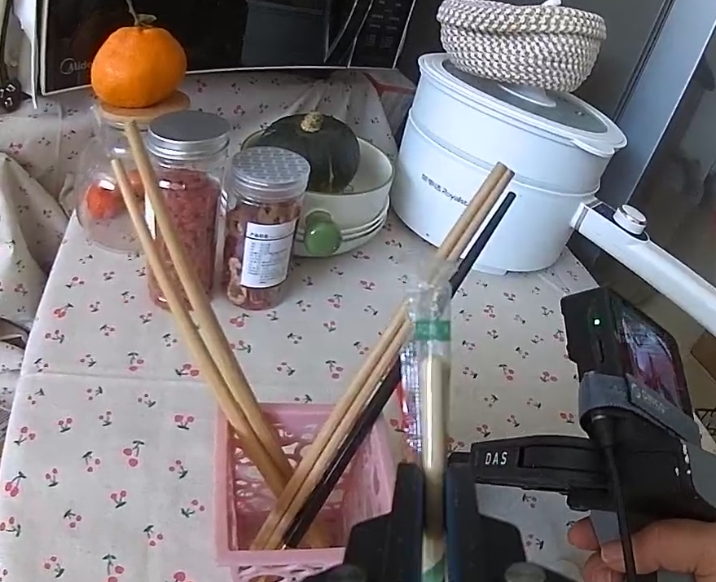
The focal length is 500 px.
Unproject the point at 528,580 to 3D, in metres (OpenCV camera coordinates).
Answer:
(0.027, 0.048, 0.069)

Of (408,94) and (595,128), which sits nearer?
(595,128)

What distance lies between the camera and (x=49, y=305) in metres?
0.358

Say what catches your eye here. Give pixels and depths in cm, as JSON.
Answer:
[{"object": "white electric pot", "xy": [543, 219], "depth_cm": 47.1}, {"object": "green squash", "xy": [325, 160], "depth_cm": 44.0}, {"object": "pink basket", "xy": [248, 494], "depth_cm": 25.0}]

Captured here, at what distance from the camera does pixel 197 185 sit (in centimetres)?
32.7

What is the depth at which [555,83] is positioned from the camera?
1.427 feet

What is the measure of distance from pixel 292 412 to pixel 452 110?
332mm

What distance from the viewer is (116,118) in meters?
0.367

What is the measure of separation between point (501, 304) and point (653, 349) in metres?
0.269

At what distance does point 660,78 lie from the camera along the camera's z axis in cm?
51.5

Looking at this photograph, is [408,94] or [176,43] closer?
[176,43]

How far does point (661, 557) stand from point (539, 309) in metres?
0.358

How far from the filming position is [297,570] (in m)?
0.177

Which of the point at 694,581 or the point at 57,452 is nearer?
the point at 694,581

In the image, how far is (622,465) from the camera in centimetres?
16.8

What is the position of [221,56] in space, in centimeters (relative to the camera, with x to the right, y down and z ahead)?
(-15.7, -26.1, 50.2)

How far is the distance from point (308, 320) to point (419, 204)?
0.594ft

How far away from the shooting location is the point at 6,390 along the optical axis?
0.488m
